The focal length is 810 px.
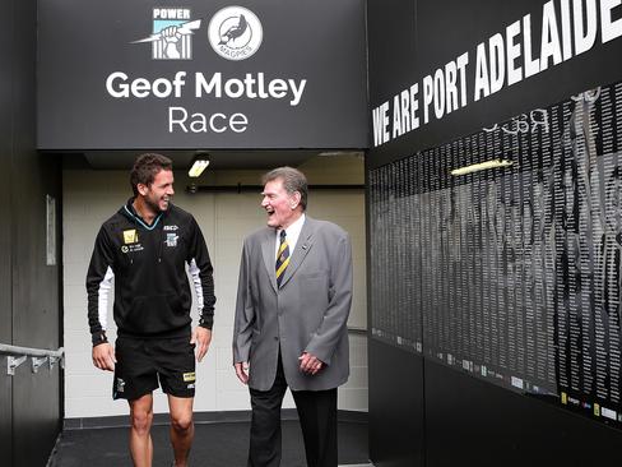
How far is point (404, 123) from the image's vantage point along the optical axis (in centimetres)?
431

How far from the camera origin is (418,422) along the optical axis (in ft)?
13.4

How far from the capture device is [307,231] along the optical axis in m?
3.41

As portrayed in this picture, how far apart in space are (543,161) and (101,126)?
2.99m

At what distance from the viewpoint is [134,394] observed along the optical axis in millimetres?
3709

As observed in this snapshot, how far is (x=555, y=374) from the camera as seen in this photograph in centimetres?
266

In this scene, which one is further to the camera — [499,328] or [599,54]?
[499,328]

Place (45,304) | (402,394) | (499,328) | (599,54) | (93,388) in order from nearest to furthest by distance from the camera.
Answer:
(599,54), (499,328), (402,394), (45,304), (93,388)

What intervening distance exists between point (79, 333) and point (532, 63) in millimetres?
4684

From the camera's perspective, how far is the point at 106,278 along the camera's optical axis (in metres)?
3.77

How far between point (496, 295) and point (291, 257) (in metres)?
0.84

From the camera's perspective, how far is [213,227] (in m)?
6.73

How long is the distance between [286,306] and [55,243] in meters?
3.16

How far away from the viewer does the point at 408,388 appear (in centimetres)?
427

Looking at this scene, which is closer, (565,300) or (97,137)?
(565,300)

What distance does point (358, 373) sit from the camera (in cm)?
674

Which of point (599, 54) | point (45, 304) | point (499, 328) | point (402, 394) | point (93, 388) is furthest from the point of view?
point (93, 388)

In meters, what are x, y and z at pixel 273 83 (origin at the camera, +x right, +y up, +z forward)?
(-0.23, 0.92, 5.01)

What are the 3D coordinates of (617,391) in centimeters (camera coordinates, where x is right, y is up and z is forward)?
(85, -44, 229)

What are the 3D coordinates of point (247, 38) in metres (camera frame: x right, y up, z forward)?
(-0.39, 1.20, 5.00)

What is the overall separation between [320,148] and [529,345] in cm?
248

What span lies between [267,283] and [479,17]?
138 cm

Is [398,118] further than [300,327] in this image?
Yes
